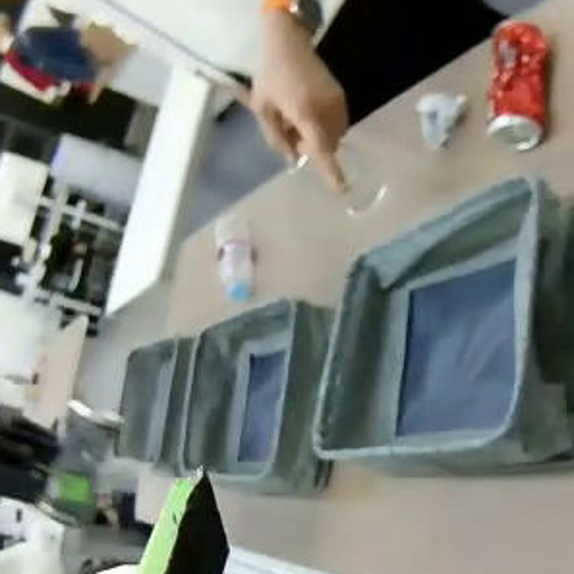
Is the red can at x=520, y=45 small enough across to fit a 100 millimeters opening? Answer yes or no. yes
